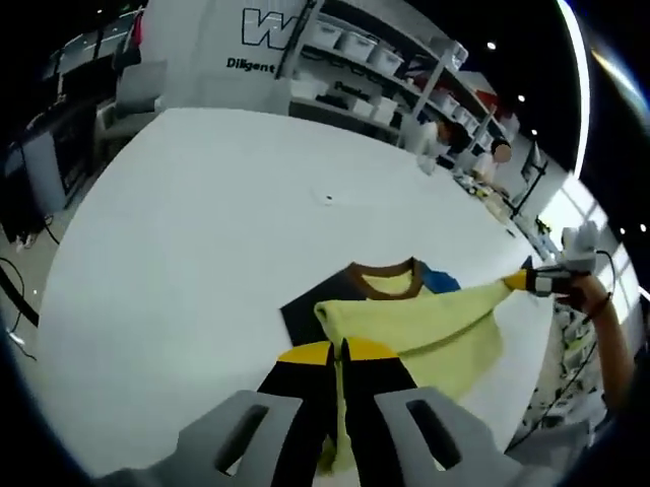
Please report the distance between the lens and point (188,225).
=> Around 9.6 in.
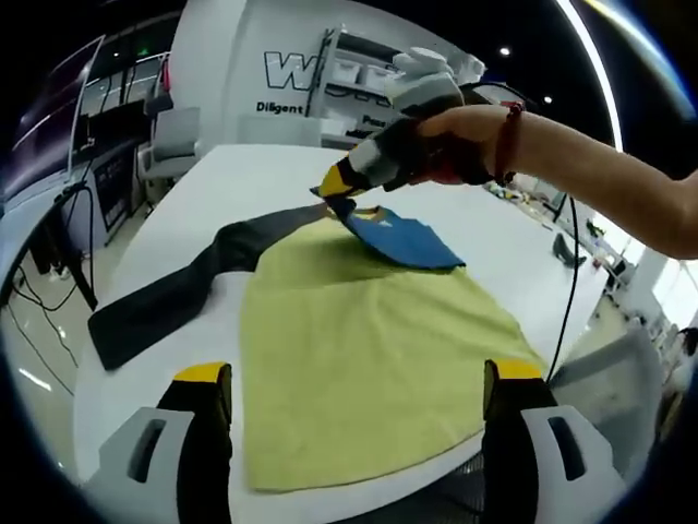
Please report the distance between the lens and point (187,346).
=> Around 6.6 in.
